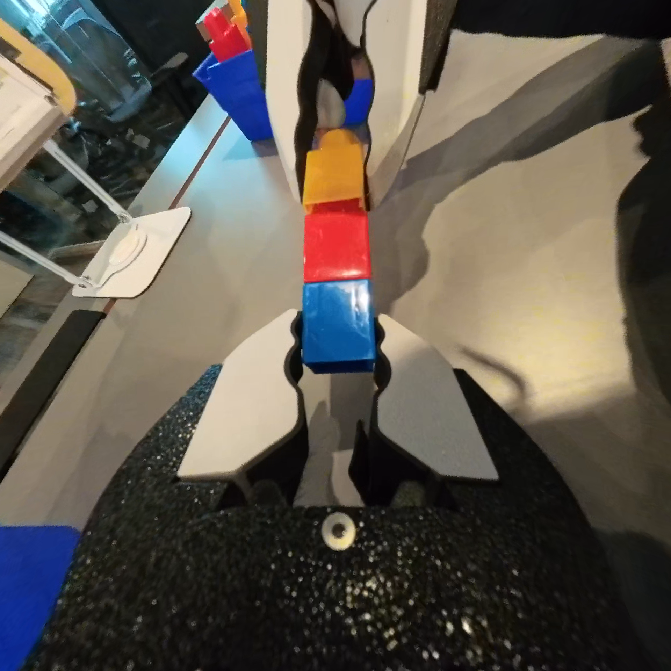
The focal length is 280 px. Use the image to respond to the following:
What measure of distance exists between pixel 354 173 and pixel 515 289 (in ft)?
0.422

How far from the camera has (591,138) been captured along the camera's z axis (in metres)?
0.213

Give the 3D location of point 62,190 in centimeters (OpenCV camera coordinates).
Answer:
(-218.3, -116.0, 225.3)

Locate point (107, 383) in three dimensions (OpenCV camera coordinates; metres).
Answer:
(-0.266, 0.056, 0.328)

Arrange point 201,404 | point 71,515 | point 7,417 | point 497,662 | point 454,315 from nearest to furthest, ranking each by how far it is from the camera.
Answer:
point 497,662, point 201,404, point 454,315, point 71,515, point 7,417

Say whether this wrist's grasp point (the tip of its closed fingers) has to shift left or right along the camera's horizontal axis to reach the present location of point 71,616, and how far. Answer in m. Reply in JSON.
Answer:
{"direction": "left", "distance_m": 0.041}

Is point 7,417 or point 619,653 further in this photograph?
point 7,417

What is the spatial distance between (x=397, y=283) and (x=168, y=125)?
3.737 metres

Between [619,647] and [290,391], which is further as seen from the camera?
[290,391]

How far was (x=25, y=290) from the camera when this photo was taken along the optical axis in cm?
272.7

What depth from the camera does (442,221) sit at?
23.6cm

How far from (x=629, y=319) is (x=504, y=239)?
8.8 centimetres

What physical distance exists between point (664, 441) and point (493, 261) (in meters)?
0.131

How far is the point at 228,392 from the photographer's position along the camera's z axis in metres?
0.083

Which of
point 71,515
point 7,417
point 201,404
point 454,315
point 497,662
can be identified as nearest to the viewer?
point 497,662

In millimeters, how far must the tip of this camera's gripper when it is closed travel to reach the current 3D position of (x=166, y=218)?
455

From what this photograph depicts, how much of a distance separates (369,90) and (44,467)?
0.544 m

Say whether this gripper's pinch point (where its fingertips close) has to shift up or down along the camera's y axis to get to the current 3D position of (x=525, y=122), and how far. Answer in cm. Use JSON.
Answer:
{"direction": "up", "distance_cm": 17.8}

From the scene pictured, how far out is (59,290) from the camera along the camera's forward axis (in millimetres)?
2375

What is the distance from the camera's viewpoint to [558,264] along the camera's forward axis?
183 mm

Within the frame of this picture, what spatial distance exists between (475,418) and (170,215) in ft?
1.740

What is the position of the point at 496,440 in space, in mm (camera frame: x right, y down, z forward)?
(40, 26, 70)

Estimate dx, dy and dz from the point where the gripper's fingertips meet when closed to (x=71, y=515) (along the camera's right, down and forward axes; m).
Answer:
(-0.243, 0.174, 0.114)

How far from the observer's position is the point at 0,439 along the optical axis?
0.368 meters

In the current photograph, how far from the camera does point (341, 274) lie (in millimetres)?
130

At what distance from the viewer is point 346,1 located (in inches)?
5.49
